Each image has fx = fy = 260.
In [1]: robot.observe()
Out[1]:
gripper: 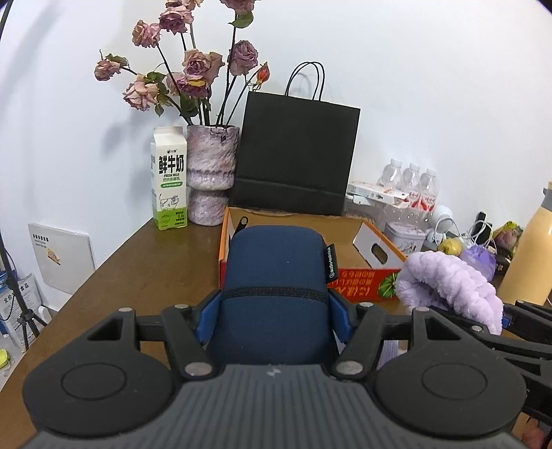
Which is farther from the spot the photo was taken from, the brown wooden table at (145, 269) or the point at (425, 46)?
The point at (425, 46).

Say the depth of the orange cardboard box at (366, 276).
~15.1 inches.

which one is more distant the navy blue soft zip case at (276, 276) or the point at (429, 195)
The point at (429, 195).

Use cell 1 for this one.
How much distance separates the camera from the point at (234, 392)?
~2.0 inches.

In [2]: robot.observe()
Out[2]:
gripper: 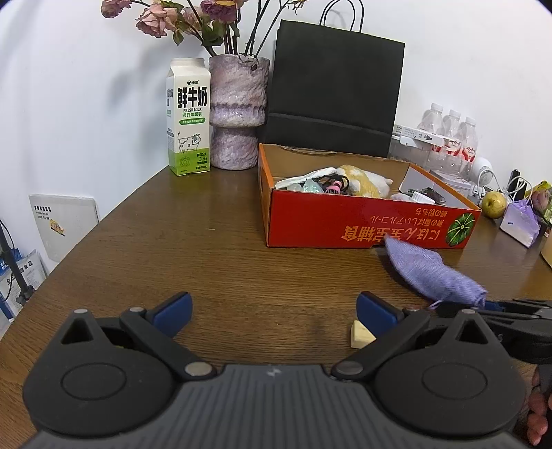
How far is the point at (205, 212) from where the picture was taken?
~14.0 inches.

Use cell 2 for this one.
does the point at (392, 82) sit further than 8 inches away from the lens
Yes.

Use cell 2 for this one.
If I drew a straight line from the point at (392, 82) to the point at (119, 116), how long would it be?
~26.8 inches.

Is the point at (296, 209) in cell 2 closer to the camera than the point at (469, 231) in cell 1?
Yes.

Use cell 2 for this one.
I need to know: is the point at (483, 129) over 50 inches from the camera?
No.

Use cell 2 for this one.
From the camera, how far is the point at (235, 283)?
~9.4 inches.

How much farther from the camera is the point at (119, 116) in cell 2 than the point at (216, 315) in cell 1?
17.4 inches.

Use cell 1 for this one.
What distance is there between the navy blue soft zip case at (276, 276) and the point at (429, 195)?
~26.6 inches.

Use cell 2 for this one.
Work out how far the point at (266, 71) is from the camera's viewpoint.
~17.3 inches.

